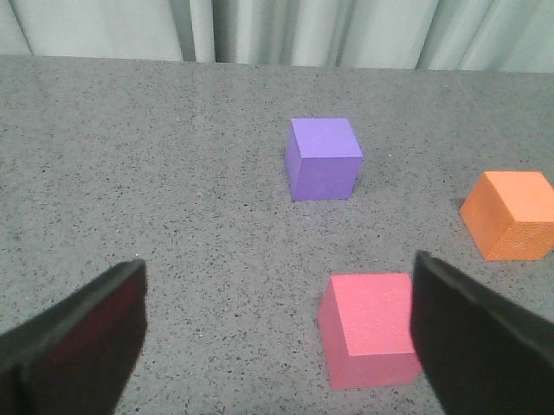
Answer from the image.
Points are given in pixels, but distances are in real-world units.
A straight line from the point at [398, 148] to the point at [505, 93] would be 238 millimetres long.
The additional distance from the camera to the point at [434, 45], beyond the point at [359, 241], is 240 millimetres.
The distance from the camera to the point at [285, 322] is 342 millimetres.
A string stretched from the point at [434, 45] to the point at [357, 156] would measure 348 millimetres.
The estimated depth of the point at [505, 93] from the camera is 627 millimetres.
